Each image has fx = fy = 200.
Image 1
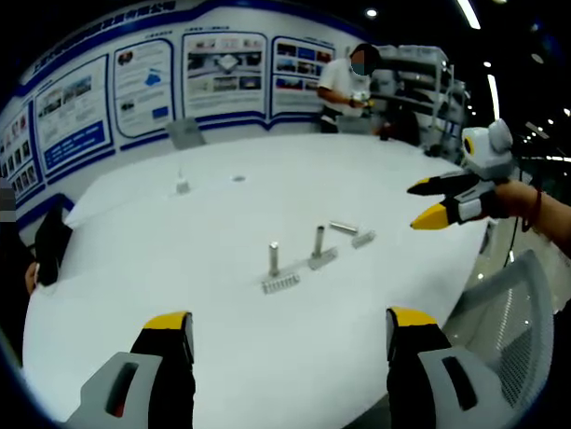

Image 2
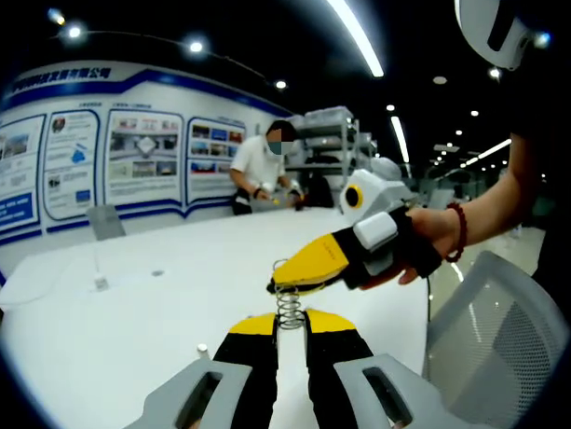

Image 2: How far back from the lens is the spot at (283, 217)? 137.6 centimetres
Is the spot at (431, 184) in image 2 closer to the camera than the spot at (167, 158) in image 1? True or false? false
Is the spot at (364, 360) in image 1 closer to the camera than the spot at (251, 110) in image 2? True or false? true
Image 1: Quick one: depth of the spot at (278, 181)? 57.3 centimetres
